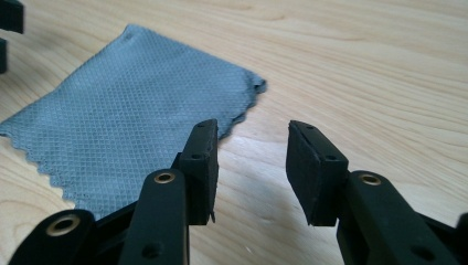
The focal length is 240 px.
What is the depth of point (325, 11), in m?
0.201
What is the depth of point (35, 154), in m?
0.149
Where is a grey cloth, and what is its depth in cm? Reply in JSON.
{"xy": [103, 131], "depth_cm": 15.3}
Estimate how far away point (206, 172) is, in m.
0.074
